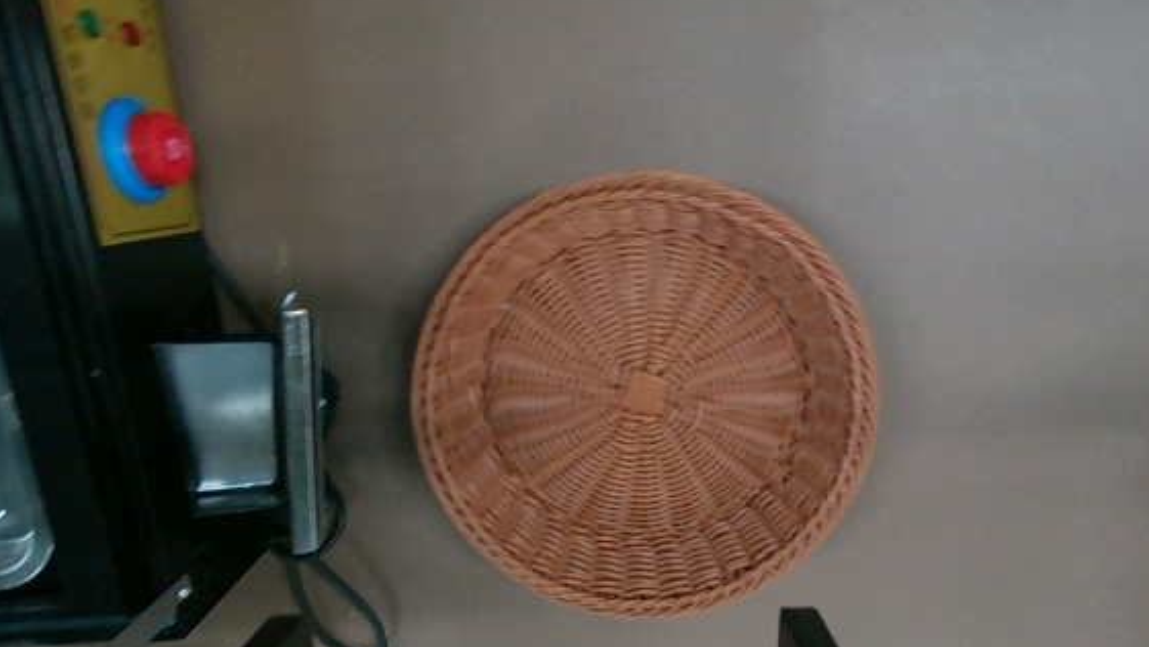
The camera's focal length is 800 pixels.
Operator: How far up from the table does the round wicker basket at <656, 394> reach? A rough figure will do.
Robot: about 6 cm
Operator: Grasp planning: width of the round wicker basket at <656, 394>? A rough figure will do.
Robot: about 29 cm
